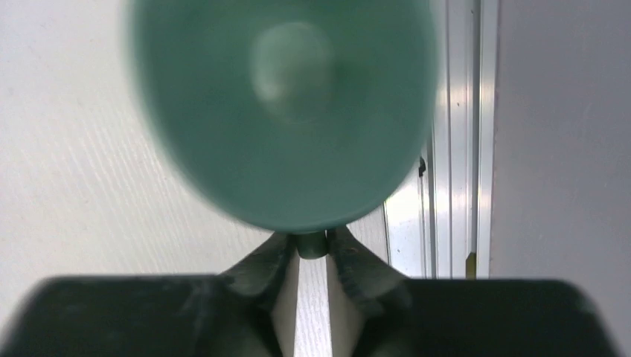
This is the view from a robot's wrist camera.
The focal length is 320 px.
- The spot at x=292, y=262 — depth? Report lengths in m.
- That's 0.094 m.
- Estimate the true distance between the spot at x=82, y=242 and the spot at x=58, y=60. Report lengths in m.
- Somewhere around 0.094 m.
- Order the spot at x=470, y=297 and the spot at x=58, y=60 by distance to the camera: which is closest?
- That would be the spot at x=470, y=297.
- Report the depth value at the spot at x=205, y=266. Report lengths in m.
- Around 0.180 m.
- As seen in the photo, which lies farther from the camera: the spot at x=76, y=241 or the spot at x=279, y=91?
- The spot at x=76, y=241.
